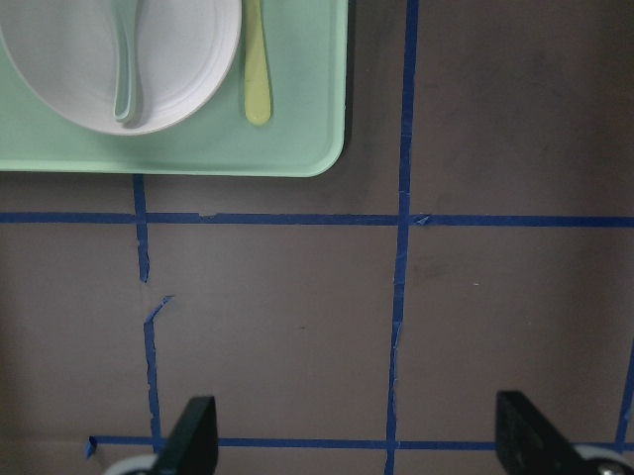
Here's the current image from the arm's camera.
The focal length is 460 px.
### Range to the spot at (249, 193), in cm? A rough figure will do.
42

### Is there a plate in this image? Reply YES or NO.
YES

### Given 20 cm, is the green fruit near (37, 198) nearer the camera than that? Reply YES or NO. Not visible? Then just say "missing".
missing

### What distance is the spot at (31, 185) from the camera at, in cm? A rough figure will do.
42

